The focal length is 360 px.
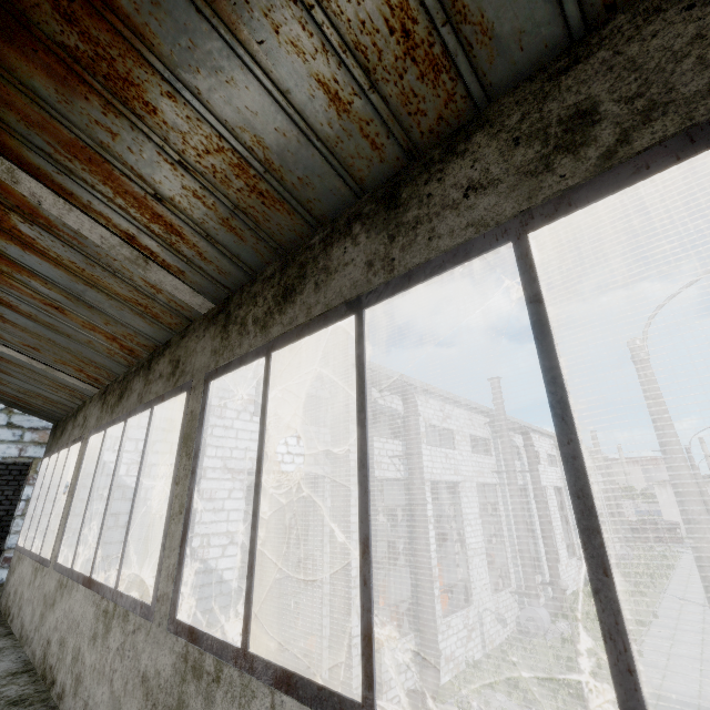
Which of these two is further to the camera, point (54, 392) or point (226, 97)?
point (54, 392)

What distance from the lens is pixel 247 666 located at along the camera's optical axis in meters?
1.49

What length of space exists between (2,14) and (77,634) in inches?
161

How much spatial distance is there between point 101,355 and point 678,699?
18964mm

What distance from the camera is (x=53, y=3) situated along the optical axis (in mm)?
1419

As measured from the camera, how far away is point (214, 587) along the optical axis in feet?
26.6

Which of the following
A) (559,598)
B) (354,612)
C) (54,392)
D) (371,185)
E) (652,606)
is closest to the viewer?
(371,185)

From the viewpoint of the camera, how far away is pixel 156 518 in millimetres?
7641

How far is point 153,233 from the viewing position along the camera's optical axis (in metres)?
2.32

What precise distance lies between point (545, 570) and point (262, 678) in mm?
27085

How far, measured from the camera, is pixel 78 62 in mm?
1576

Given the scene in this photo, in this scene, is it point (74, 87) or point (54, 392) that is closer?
point (74, 87)

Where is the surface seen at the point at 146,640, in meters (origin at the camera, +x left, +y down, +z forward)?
(1.24, 1.70, 2.12)

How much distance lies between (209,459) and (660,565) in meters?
41.2

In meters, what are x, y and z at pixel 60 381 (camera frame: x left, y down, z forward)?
(4.02, 0.36, 4.85)

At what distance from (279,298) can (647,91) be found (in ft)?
5.76

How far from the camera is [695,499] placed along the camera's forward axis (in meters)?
5.78

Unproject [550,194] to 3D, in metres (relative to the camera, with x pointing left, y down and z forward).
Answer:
(-0.62, -0.51, 1.12)

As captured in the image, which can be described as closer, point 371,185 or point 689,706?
point 371,185

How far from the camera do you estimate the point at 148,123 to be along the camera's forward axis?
5.71 feet

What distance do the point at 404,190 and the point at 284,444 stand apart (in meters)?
9.84

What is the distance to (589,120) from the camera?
1.10 m

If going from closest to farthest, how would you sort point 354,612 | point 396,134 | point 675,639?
point 396,134 → point 354,612 → point 675,639
